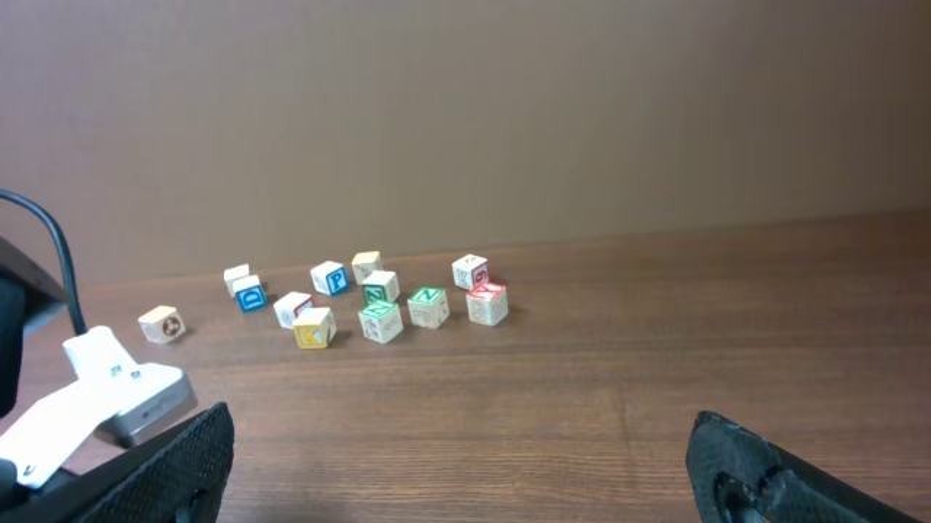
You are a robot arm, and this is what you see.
<question>Give your best guess for how wide the large white cube at (380, 317) is. [centimeters] Return JSON.</question>
<answer>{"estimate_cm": 3.8}</answer>
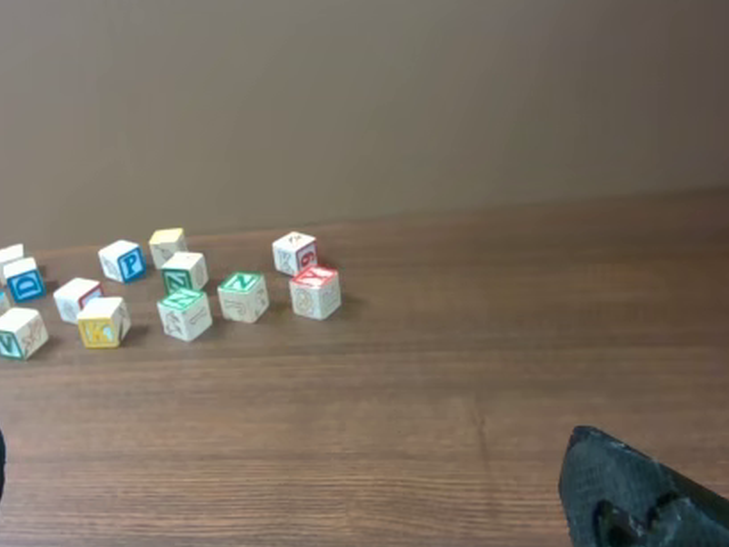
<question>Give your best guess for how wide the pale cube at (243, 294) is. [centimeters] Return JSON.</question>
<answer>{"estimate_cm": 4.0}</answer>
